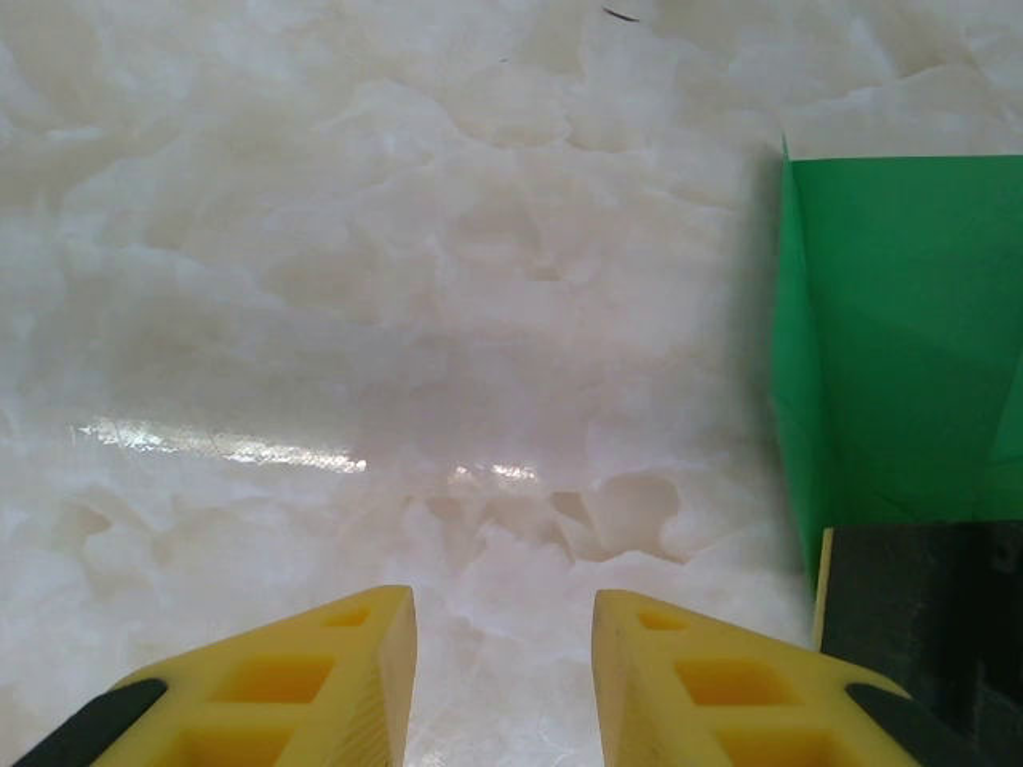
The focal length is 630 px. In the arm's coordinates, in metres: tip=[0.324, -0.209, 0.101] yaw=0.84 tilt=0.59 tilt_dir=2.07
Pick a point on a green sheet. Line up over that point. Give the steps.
Green sheet: at (897, 384)
Going straight down, the gripper lands at: (439, 536)
Gap right in the image ≈ 0.146 m
Gap up in the image ≈ 0.046 m
Image right, in the arm's axes = (cos(yaw), sin(yaw)) = (cos(0.84), sin(0.84)) = (0.667, 0.745)
Image up, in the arm's axes = (-sin(yaw), cos(yaw)) = (-0.745, 0.667)
Move = gap right · image right + gap up · image up = 0.146 · (0.667, 0.745) + 0.046 · (-0.745, 0.667) = (0.063, 0.139) m
Target = tip + move = (0.324, -0.209) + (0.063, 0.139) = (0.387, -0.070) m
Distance to move = √(0.063² + 0.139²) = 0.153 m
Lined up before moving (within 0.02 m)? 0.153 ≥ 0.02, so no
